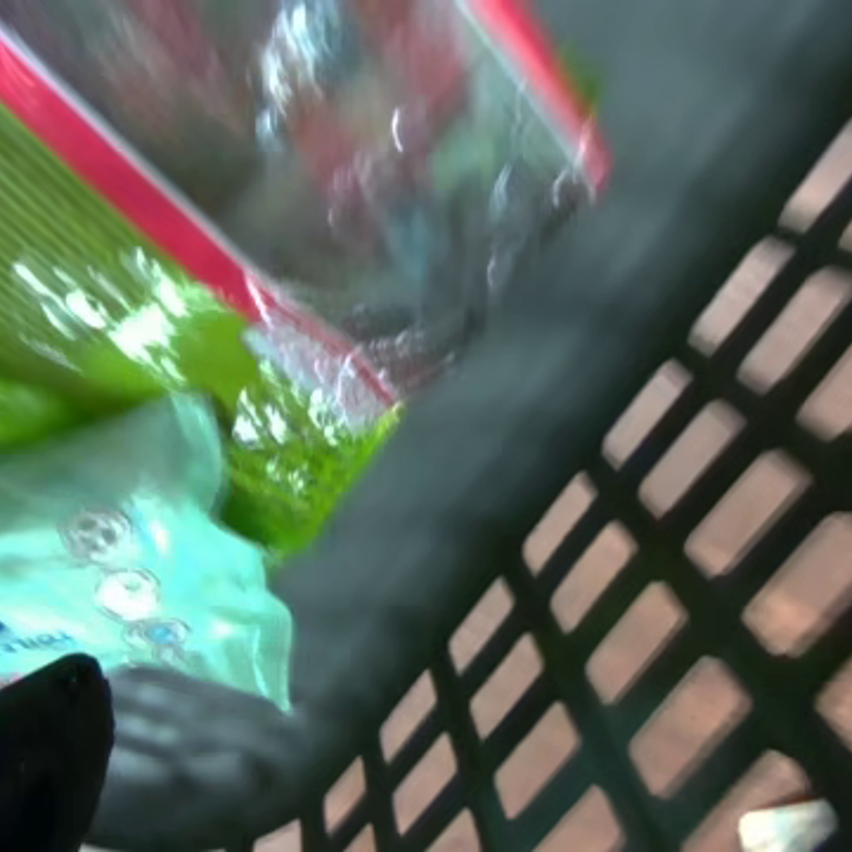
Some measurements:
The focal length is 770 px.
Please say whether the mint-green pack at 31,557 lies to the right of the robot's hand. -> no
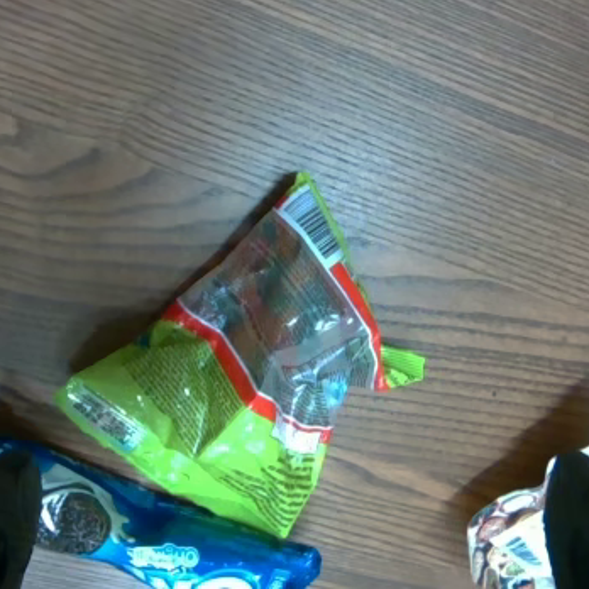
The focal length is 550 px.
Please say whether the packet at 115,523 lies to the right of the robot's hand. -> no
